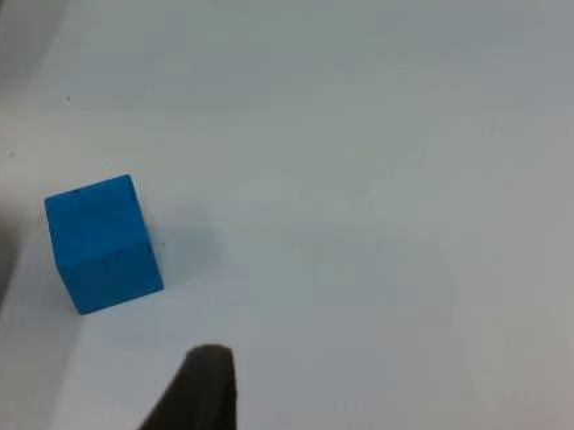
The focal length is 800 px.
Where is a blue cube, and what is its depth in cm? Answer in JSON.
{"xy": [104, 240], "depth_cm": 41.8}
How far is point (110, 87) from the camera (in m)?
0.563
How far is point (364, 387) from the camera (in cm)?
40.6
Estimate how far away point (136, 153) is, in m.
0.521
